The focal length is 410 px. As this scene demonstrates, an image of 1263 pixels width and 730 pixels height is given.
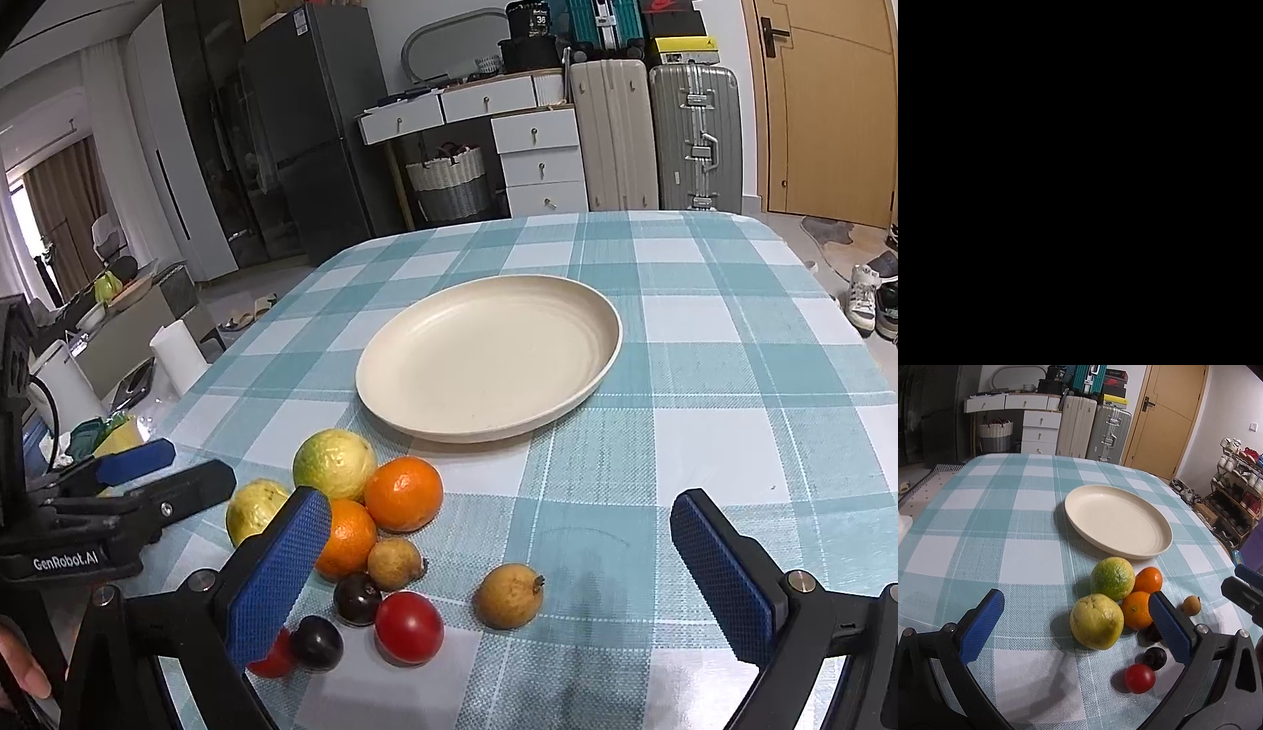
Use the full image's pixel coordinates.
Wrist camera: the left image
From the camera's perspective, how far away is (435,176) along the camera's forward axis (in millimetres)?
1886

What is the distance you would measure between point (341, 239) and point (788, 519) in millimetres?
2432

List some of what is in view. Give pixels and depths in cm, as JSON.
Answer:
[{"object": "table", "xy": [718, 385], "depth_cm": 25.1}, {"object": "plain cream plate", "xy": [488, 358], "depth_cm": 35.0}]

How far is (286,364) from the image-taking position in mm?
446

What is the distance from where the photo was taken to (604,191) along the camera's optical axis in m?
1.62

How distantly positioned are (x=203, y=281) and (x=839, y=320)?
397.4 cm

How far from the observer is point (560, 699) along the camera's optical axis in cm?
13.2

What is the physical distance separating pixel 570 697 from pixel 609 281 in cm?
38.9

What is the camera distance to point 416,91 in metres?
1.69

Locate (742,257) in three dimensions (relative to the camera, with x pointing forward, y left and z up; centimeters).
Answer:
(39.5, -35.0, 13.6)

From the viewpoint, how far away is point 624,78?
1.26 m

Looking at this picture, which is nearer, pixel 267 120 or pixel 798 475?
pixel 798 475

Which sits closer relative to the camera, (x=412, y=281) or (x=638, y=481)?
(x=638, y=481)

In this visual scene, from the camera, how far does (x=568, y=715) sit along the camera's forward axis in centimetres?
12.5

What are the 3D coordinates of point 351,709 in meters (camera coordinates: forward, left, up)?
(0.149, 0.056, -0.170)

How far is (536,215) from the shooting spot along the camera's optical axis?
6.034 feet

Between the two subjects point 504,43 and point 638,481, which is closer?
point 638,481

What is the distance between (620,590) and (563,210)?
1862 mm
